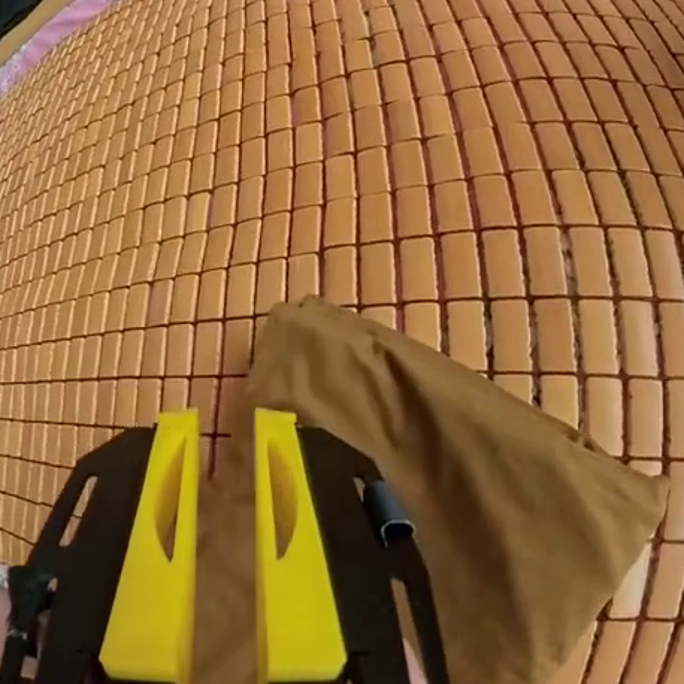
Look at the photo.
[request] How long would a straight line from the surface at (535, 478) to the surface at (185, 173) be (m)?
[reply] 0.342 m
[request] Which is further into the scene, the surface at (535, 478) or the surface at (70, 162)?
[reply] the surface at (70, 162)
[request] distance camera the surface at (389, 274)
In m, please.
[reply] 0.259 m
